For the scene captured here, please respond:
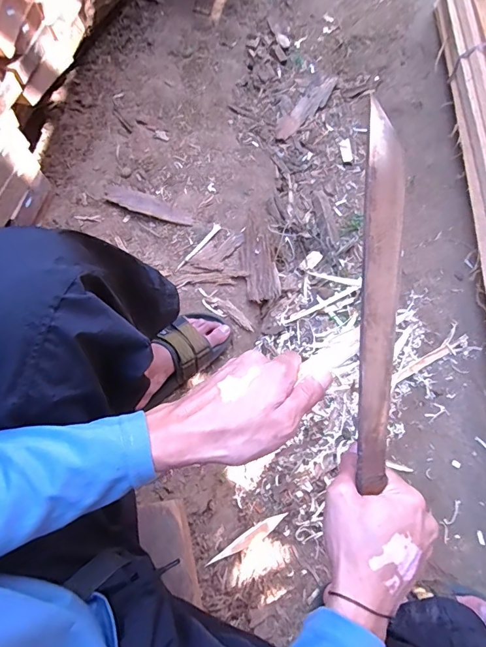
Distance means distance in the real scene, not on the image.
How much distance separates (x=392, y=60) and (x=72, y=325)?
120.9 cm

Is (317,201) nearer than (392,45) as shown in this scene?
Yes

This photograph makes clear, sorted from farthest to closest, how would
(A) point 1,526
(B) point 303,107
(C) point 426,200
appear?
(B) point 303,107 > (C) point 426,200 > (A) point 1,526

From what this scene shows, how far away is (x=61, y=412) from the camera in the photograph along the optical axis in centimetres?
32.0

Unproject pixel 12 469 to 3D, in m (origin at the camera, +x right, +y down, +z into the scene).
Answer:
(-0.159, 0.101, 0.283)

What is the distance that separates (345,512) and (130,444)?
0.595 ft

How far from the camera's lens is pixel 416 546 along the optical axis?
12.82 inches

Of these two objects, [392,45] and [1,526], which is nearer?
[1,526]

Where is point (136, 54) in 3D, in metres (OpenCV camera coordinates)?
(-0.273, -0.688, 1.044)

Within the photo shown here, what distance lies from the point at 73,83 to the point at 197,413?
1.00m

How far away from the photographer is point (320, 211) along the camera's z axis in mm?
966

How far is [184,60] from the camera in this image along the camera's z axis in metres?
1.08

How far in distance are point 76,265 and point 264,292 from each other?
1.822 ft

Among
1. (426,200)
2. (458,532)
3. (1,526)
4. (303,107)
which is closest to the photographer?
(1,526)

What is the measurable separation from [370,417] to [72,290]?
25.6 cm

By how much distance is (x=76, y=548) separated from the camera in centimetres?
38.7

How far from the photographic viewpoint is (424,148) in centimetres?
98.9

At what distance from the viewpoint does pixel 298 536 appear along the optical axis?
29.63 inches

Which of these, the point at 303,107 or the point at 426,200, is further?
the point at 303,107

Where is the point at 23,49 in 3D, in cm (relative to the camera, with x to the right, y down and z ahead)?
(-34.1, -42.7, 63.6)

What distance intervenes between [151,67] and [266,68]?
32.4 cm

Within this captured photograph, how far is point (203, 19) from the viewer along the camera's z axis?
3.758 ft

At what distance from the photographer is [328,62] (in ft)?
3.87
